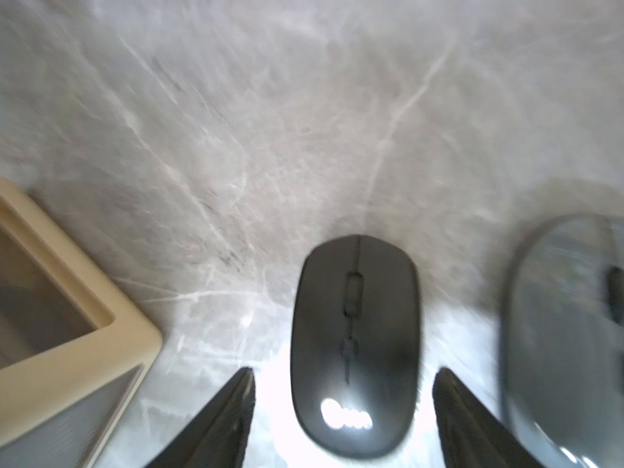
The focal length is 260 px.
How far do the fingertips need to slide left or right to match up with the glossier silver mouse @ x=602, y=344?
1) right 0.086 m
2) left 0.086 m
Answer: 1
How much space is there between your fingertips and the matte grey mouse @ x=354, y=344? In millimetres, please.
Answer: 16 mm.
